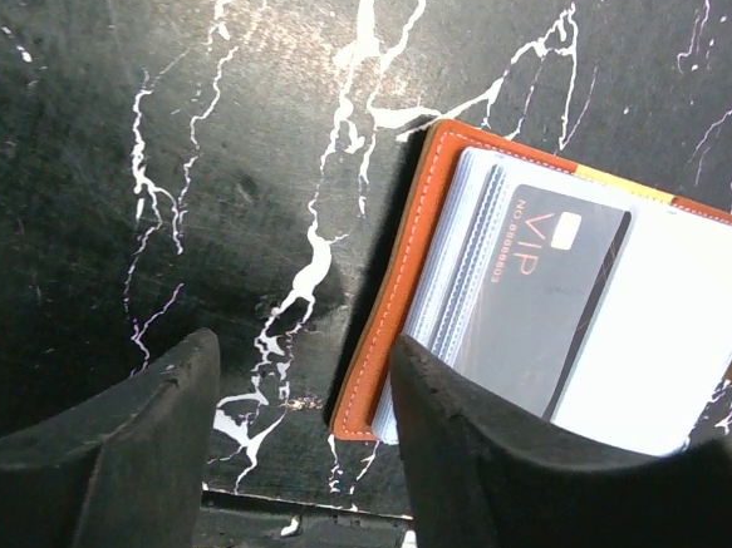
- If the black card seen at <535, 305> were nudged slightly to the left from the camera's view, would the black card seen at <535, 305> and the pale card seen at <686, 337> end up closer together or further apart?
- further apart
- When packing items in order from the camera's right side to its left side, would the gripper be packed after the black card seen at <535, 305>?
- yes
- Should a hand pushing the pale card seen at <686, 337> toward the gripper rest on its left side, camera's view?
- no
